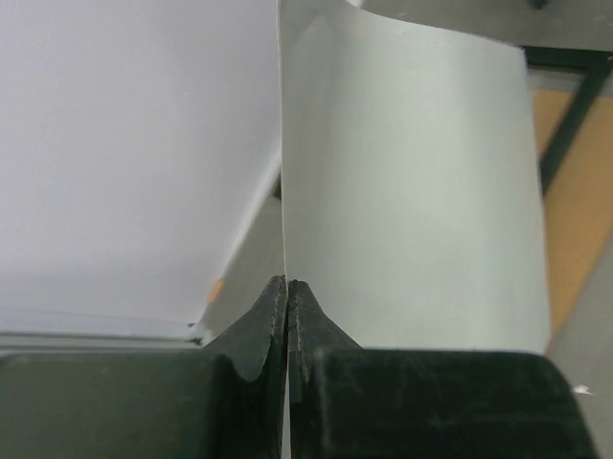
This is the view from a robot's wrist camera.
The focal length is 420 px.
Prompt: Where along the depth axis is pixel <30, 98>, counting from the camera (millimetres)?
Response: 543 mm

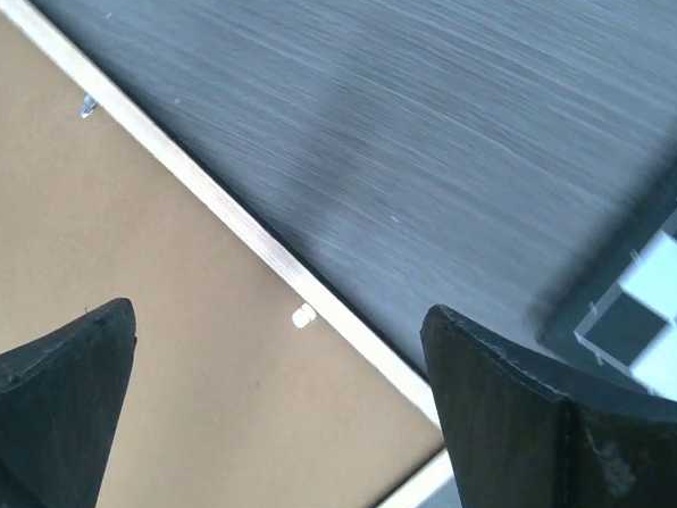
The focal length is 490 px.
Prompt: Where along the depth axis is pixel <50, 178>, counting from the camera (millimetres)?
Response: 297 mm

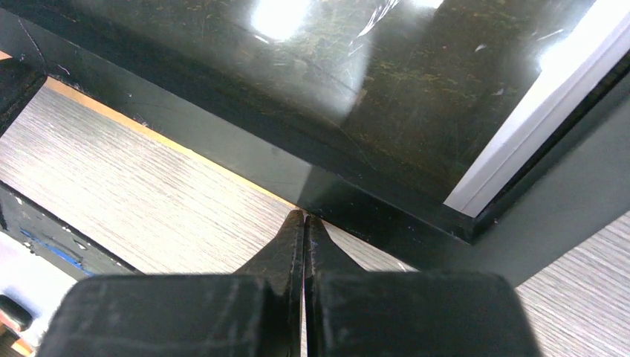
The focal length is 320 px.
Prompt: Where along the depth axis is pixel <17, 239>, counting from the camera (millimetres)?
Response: 357 mm

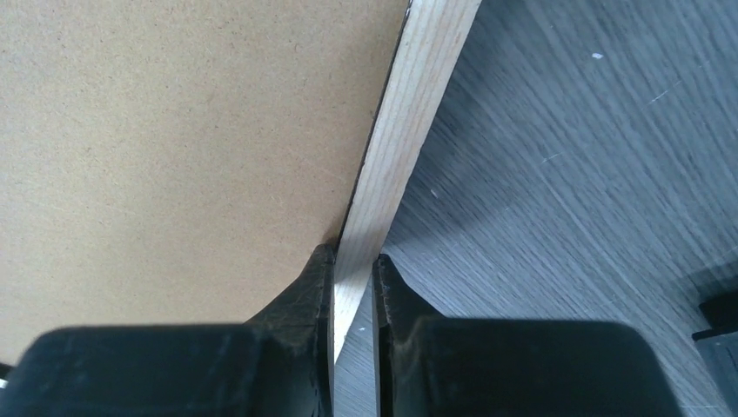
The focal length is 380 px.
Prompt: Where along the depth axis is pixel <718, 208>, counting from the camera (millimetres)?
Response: 125 mm

